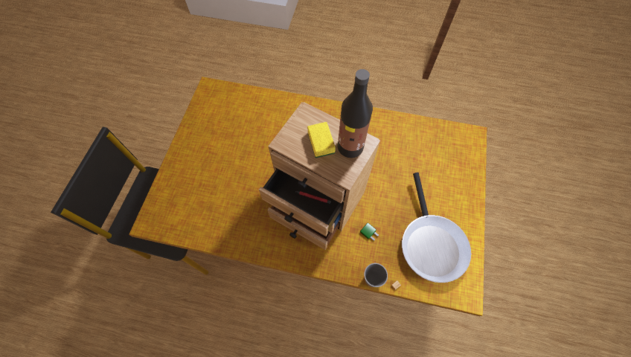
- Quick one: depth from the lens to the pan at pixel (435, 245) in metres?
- approximately 1.29 m
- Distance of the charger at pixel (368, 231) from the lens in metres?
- approximately 1.30 m
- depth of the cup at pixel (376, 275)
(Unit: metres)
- approximately 1.25 m
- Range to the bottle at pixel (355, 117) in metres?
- approximately 0.84 m
